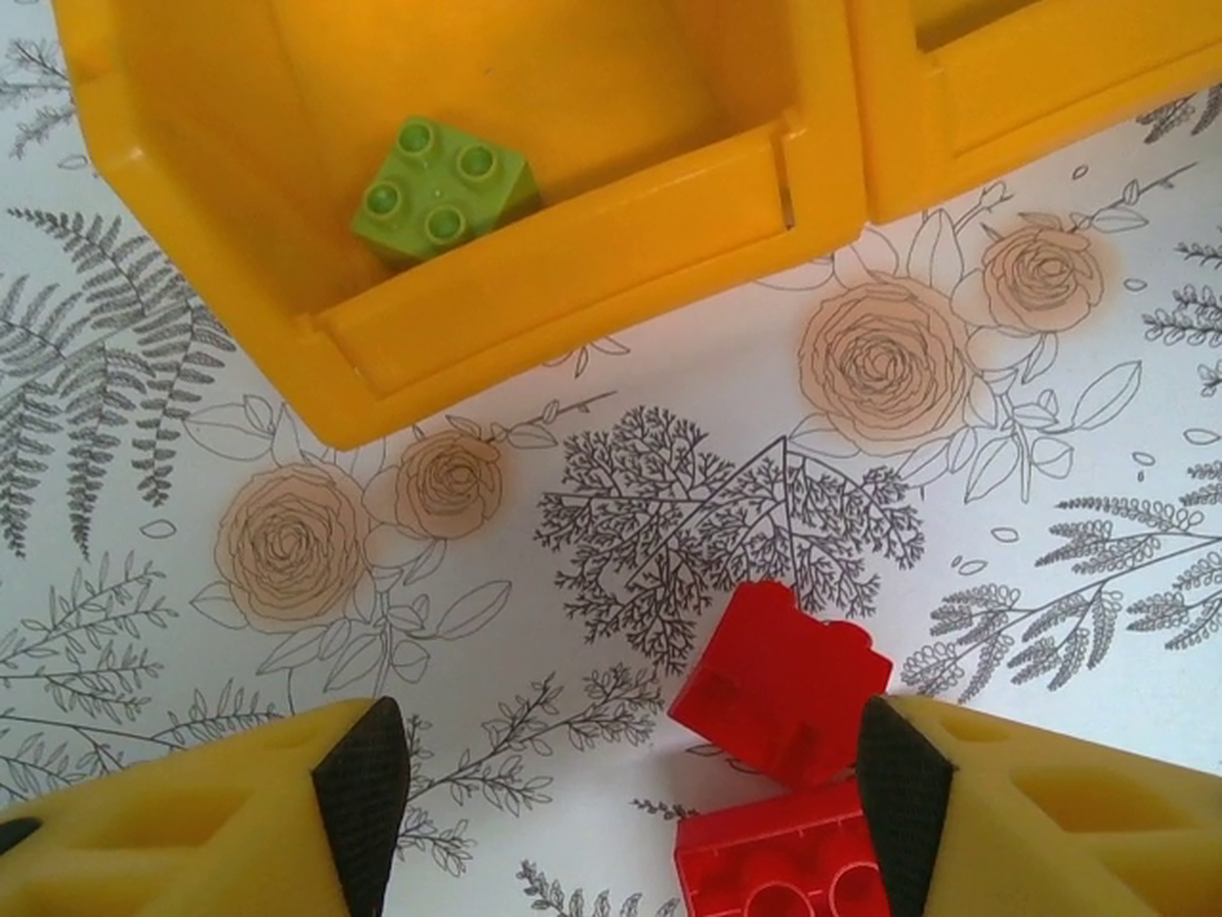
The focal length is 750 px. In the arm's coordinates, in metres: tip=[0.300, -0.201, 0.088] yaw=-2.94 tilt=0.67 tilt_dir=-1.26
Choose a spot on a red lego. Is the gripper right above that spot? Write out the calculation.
Red lego: at (778, 688)
Spot straight below the gripper: (659, 684)
Gap right in the picture: about 0.024 m
Gap up in the picture: about 0.001 m
Picture right, in the arm's axes = (cos(yaw), sin(yaw)) = (cos(-2.94), sin(-2.94)) = (-0.980, -0.200)
Picture up, in the arm's axes = (-sin(yaw), cos(yaw)) = (0.200, -0.980)
Move = gap right * picture right + gap up * picture up = 0.024 * (-0.980, -0.200) + 0.001 * (0.200, -0.980) = (-0.023, -0.006) m
Goal = tip + move = (0.300, -0.201) + (-0.023, -0.006) = (0.277, -0.207) m
Length of the move = sqrt((-0.023)^2 + (-0.006)^2) = 0.024 m
Lined up (within 0.02 m)? 0.024 >= 0.02, so no
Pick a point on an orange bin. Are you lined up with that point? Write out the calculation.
Orange bin: at (690, 132)
Spot straight below the gripper: (659, 684)
Gap right in the picture: about 0.013 m
Gap up in the picture: about 0.132 m
Picture right, in the arm's axes = (cos(yaw), sin(yaw)) = (cos(-2.94), sin(-2.94)) = (-0.980, -0.200)
Picture up, in the arm's axes = (-sin(yaw), cos(yaw)) = (0.200, -0.980)
Move = gap right * picture right + gap up * picture up = 0.013 * (-0.980, -0.200) + 0.132 * (0.200, -0.980) = (0.014, -0.132) m
Goal = tip + move = (0.300, -0.201) + (0.014, -0.132) = (0.314, -0.333) m
Length of the move = sqrt(0.014^2 + (-0.132)^2) = 0.133 m
Lined up (within 0.02 m)? 0.133 >= 0.02, so no
